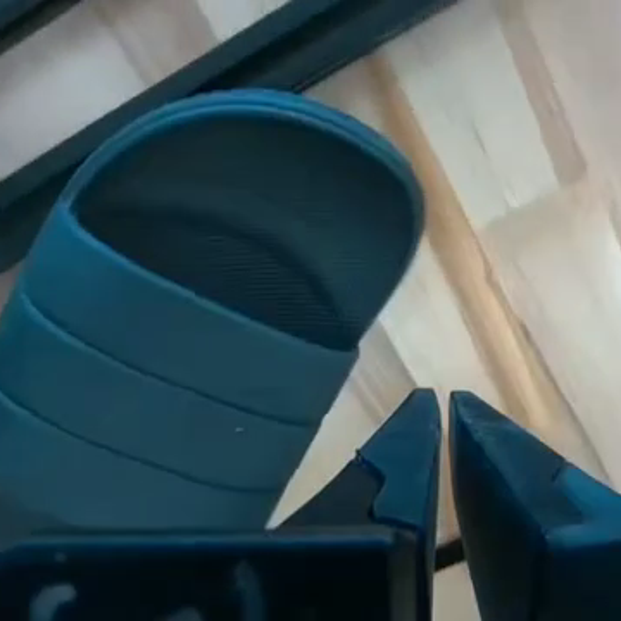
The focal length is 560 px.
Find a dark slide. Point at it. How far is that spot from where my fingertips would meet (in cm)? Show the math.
Where the fingertips would meet: at (444, 413), depth ≈ 11.0 cm
Dark slide: at (225, 249), depth ≈ 15.6 cm
Ahead = object depth − fingertip depth = 15.6 − 11.0 = 4.6 cm
Right of the fingertips ≈ -5.7 cm
Down from the fingertips ≈ -3.8 cm
Distance = √(ahead² + right² + down²) = √(4.6² + (-5.7)² + (-3.8)²) = 8.3 cm
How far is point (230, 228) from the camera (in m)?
0.155
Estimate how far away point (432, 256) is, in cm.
19.8
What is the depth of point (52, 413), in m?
0.135
